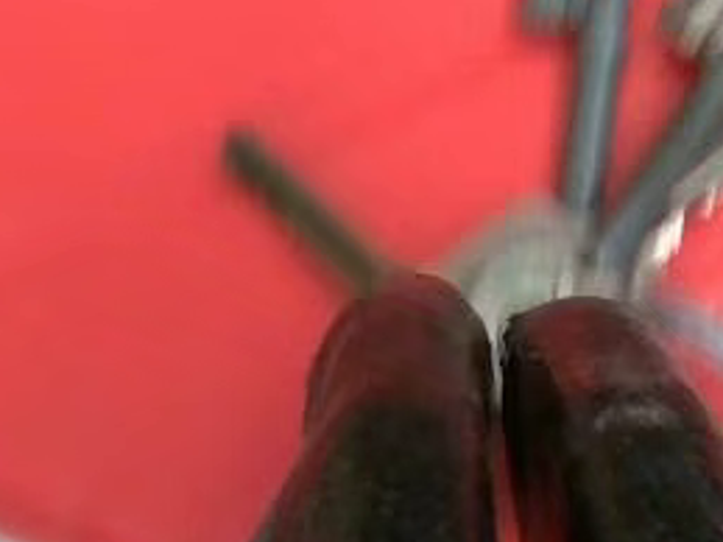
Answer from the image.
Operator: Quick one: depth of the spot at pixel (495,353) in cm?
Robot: 12.1 centimetres.
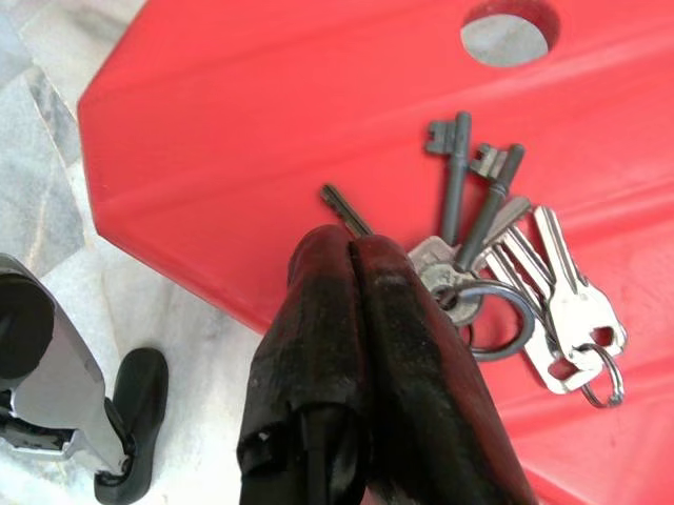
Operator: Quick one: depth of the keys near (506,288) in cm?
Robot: 12.0 centimetres.
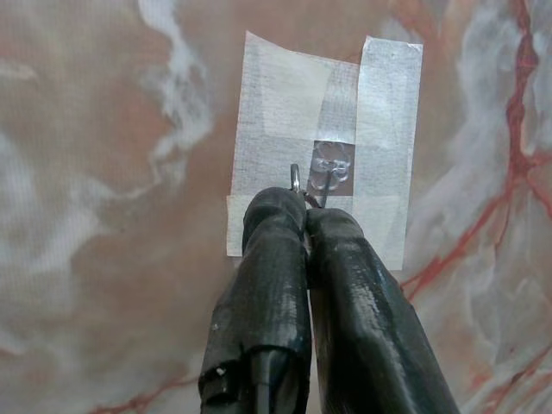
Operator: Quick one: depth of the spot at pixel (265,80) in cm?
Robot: 13.7 centimetres.
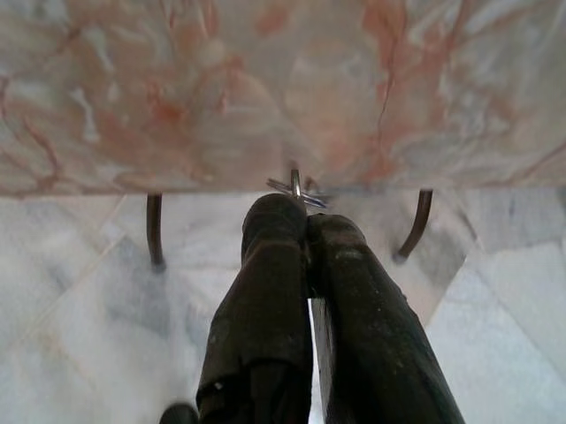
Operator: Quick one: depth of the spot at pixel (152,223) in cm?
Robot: 57.1 centimetres.
